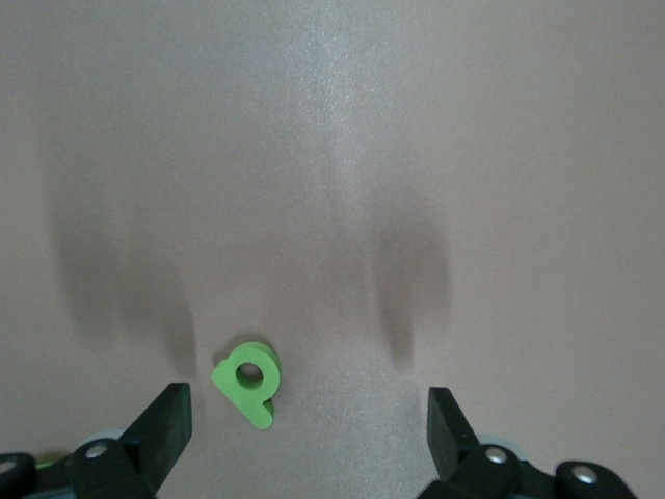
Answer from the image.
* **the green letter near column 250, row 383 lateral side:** Left
